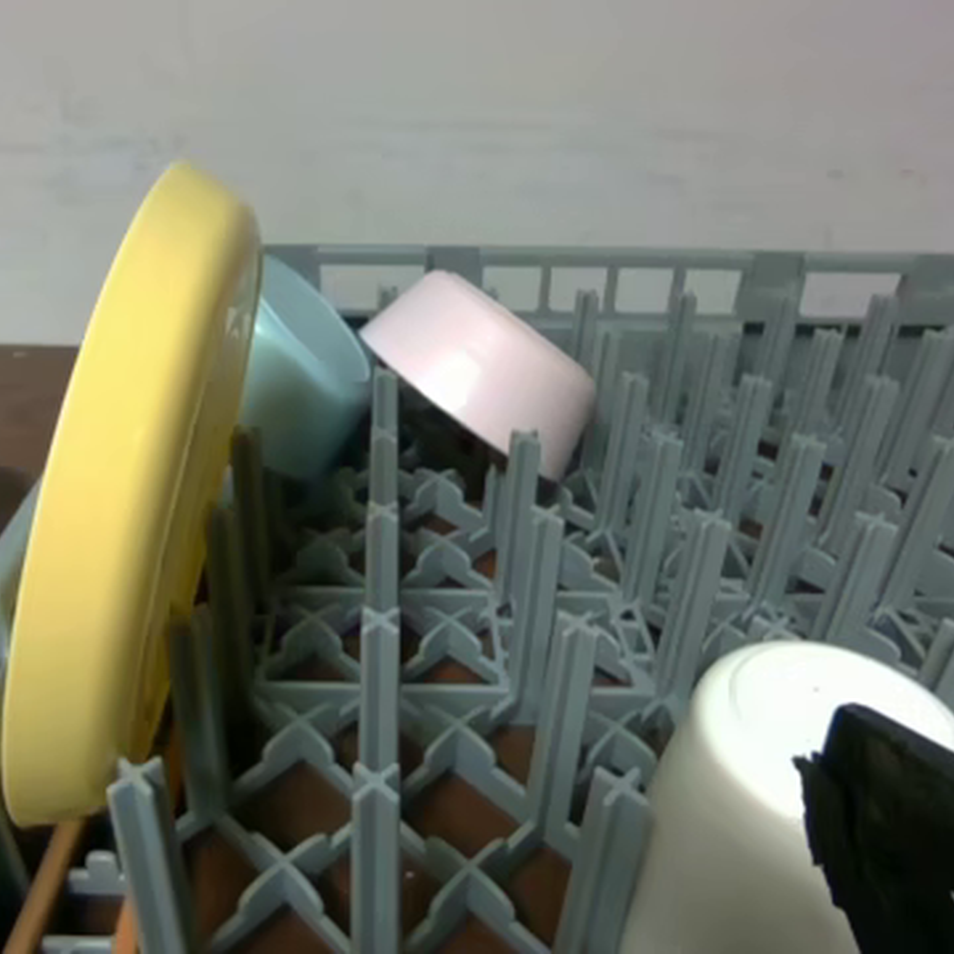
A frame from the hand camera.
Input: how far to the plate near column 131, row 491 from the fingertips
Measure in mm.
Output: Around 94 millimetres, I'd say.
